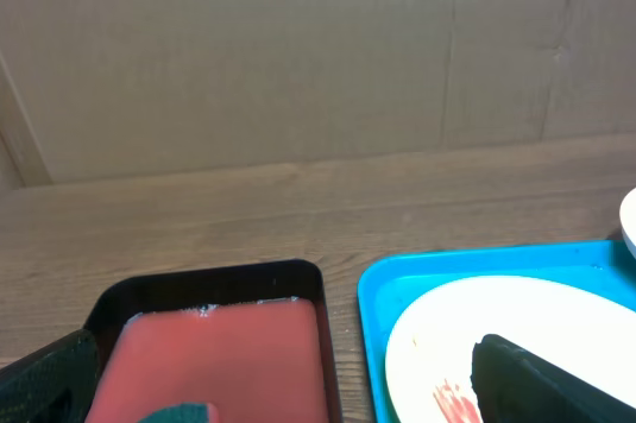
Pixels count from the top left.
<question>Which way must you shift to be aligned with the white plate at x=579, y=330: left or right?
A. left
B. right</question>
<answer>B</answer>
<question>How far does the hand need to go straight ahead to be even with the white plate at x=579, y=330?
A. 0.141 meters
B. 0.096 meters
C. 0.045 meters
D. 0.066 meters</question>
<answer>A</answer>
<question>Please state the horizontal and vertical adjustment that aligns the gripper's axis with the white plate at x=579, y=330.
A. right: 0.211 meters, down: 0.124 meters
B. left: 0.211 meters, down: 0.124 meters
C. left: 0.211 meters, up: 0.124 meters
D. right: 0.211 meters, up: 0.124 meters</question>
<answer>A</answer>
